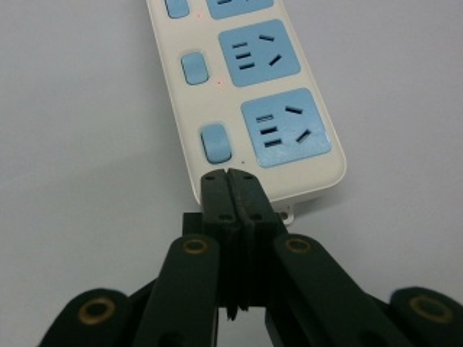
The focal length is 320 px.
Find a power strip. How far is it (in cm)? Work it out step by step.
Position in the image: (252, 93)
Opposite edges: (176, 121), (317, 86)
Size in pixels = √((317 - 176)² + (121 - 86)²) = 145 px
True size ≈ 6.9 cm
Distance = focal length · true size / size in pixels = 320 · 6.9 / 145 = 15.2 cm
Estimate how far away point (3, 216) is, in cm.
17.0
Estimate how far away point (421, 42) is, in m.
0.19
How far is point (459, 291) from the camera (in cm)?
15.0
